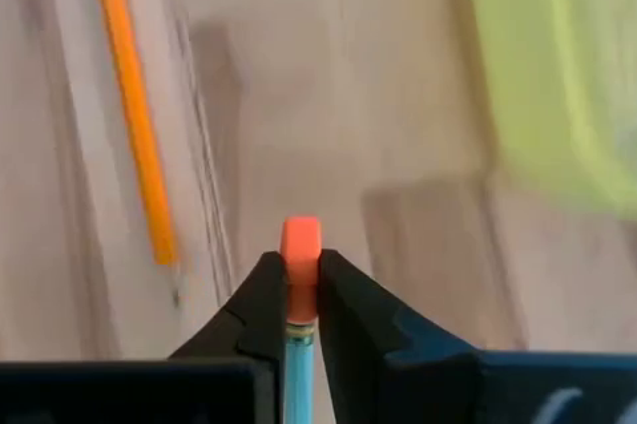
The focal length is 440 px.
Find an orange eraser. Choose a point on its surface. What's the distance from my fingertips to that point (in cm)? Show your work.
Where the fingertips would meet: pixel (299, 272), depth ≈ 10.9 cm
Orange eraser: pixel (301, 227), depth ≈ 10.3 cm
Forward = object depth - fingertip depth = 10.3 - 10.9 = -0.6 cm
Right of the fingertips ≈ 0.0 cm
Down from the fingertips ≈ -1.1 cm
Total distance = √(forward² + right² + down²) = √((-0.6)² + 0.0² + (-1.1)²) = 1.3 cm
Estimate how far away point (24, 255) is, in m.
0.155
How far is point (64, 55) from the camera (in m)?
0.151
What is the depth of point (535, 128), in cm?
13.3
